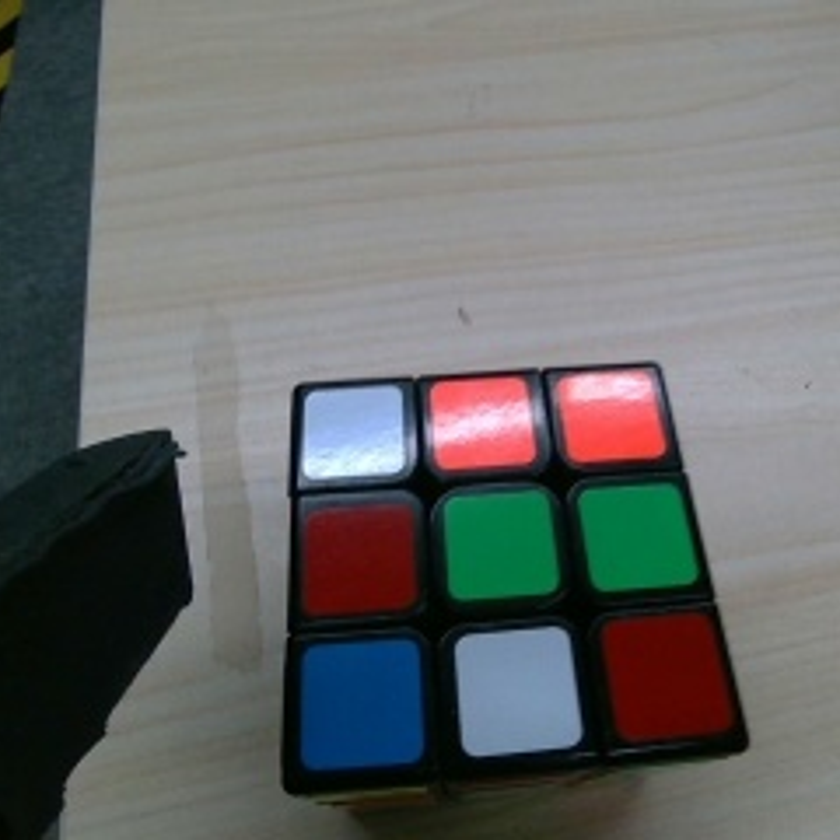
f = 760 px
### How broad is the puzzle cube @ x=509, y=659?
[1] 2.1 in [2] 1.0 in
[1] 2.1 in

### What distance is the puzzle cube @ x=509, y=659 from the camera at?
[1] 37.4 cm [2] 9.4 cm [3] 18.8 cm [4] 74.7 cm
[2] 9.4 cm

